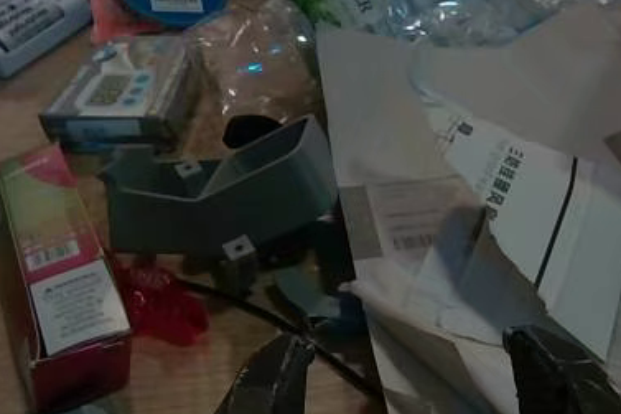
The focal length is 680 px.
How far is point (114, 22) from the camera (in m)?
0.432
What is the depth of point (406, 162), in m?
0.274
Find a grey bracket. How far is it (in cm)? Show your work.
Pixel: (226, 188)
Edge pixels: (107, 216), (333, 174)
Apparent size = √((333 - 107)² + (216 - 174)²) = 230 px
Actual size ≈ 9.3 cm
Distance = focal length × actual size / apparent size = 680 × 9.3 / 230 = 27.5 cm
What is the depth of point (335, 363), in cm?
24.4
